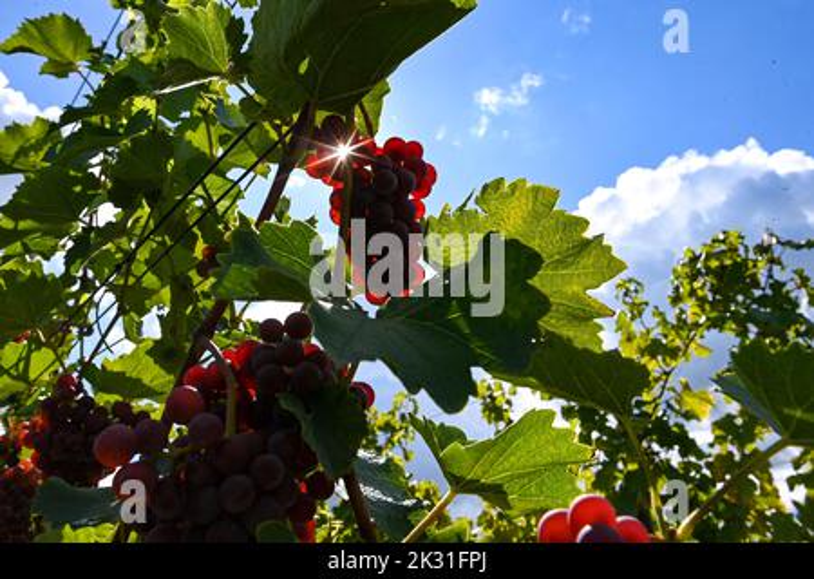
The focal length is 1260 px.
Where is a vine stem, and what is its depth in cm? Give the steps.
Pixel: (263, 216)
Opposite edges: (176, 386), (313, 111)
Apparent size = sqrt((313 - 176)^2 + (386 - 111)^2) = 307 px
Actual size ≈ 18.2 cm
Distance from the camera = focal length * actual size / apparent size = 1260 * 18.2 / 307 = 74.7 cm
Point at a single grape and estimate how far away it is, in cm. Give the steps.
Pixel: (599, 534)
Opposite edges: (579, 534), (621, 536)
Apparent size = sqrt((621 - 579)^2 + (536 - 534)^2) = 42 px
Actual size ≈ 1.6 cm
Distance from the camera = focal length * actual size / apparent size = 1260 * 1.6 / 42 = 48.0 cm
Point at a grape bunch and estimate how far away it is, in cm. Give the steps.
Pixel: (241, 458)
Opposite edges: (140, 531), (328, 357)
Apparent size = sqrt((328 - 140)^2 + (531 - 357)^2) = 256 px
Actual size ≈ 11.7 cm
Distance from the camera = focal length * actual size / apparent size = 1260 * 11.7 / 256 = 57.6 cm
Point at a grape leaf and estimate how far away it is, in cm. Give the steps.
Pixel: (442, 333)
Opposite edges: (330, 351), (543, 313)
Apparent size = sqrt((543 - 330)^2 + (351 - 313)^2) = 216 px
Actual size ≈ 10.4 cm
Distance from the camera = focal length * actual size / apparent size = 1260 * 10.4 / 216 = 60.7 cm
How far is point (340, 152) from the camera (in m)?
0.727
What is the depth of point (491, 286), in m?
0.609
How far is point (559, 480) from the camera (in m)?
0.690
